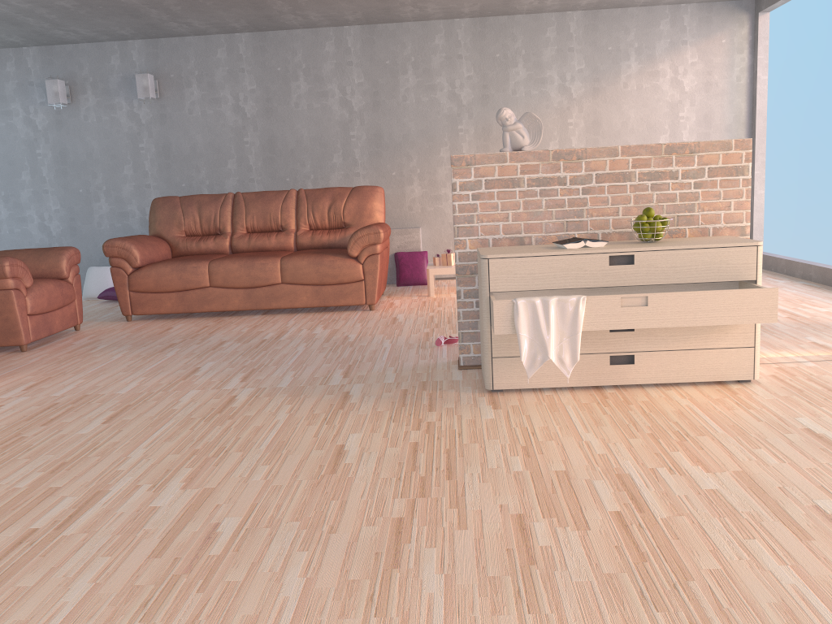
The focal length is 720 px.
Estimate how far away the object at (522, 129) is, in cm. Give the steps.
Edges: (498, 123), (542, 123)
True span ≈ 21.3 cm
Apparent span = 542 − 498 = 44 px
Distance = focal length × true span ÷ apparent span = 720 × 21.3 ÷ 44 = 348.5 cm
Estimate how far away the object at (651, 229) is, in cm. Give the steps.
Edges: (631, 223), (670, 222)
True span ≈ 17.6 cm
Apparent span = √((670 − 631)² + (223 − 222)²) = 39 px
Distance = focal length × true span ÷ apparent span = 720 × 17.6 ÷ 39 = 324.9 cm
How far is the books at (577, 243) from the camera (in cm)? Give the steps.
Edges: (555, 243), (606, 241)
True span ≈ 22.5 cm
Apparent span = √((606 − 555)² + (243 − 241)²) = 51 px
Distance = focal length × true span ÷ apparent span = 720 × 22.5 ÷ 51 = 317.6 cm
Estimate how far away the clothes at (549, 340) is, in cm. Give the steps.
Edges: (567, 295), (567, 379)
True span ≈ 34.1 cm
Apparent span = 379 − 295 = 84 px
Distance = focal length × true span ÷ apparent span = 720 × 34.1 ÷ 84 = 292.3 cm
